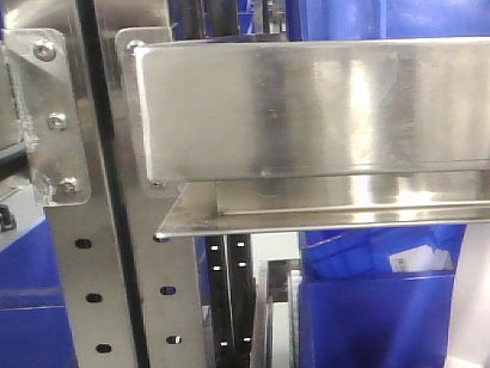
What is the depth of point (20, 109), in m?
0.409
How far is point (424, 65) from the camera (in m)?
0.300
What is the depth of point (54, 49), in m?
0.397
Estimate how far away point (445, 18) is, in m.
0.309
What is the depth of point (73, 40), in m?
0.398
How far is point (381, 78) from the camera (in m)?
0.301
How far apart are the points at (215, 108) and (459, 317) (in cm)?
72.2
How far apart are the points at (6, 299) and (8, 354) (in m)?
0.084
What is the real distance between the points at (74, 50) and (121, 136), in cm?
6.7
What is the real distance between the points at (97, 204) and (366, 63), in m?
0.251
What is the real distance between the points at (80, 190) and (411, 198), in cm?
24.9
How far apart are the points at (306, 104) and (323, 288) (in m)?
0.653
